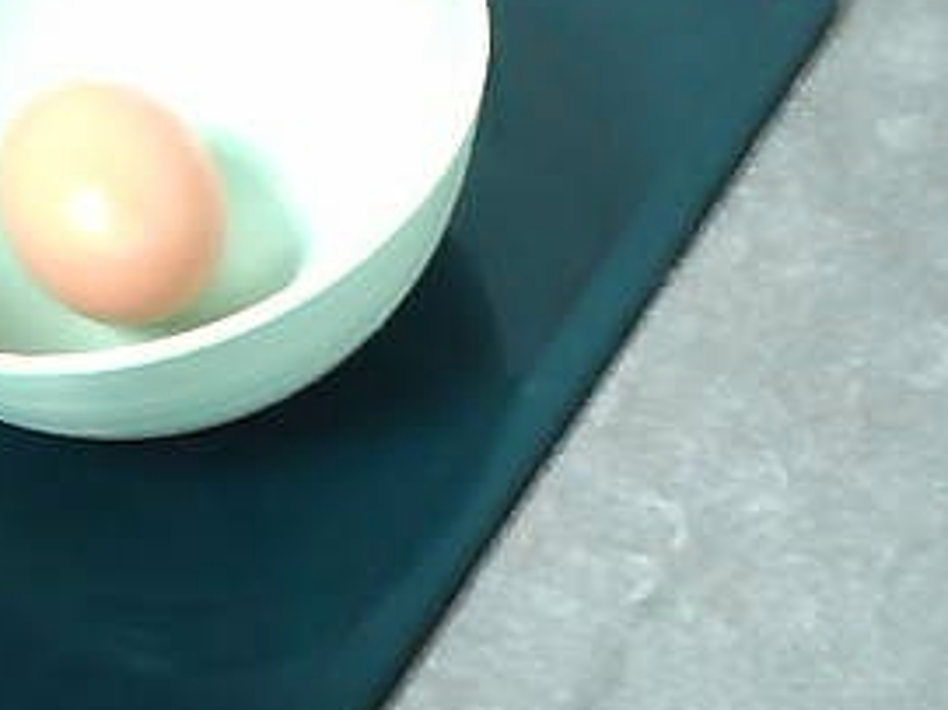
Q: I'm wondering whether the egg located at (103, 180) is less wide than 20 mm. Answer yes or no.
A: no
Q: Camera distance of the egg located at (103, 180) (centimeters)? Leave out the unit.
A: 29.2
